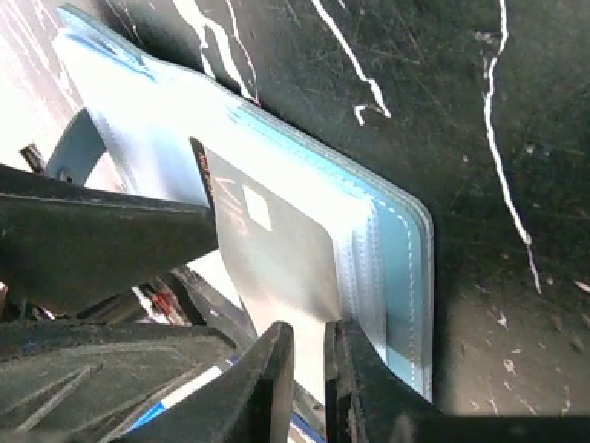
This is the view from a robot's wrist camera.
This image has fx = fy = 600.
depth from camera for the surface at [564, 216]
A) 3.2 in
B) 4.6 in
A) 3.2 in
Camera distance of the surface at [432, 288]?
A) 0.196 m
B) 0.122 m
B) 0.122 m
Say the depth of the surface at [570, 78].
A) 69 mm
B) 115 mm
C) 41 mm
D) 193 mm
A) 69 mm
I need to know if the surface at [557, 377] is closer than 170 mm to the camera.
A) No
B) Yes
B) Yes
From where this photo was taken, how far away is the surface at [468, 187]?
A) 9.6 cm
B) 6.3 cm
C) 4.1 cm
A) 9.6 cm
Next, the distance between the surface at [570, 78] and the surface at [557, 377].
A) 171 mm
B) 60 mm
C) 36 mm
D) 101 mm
B) 60 mm
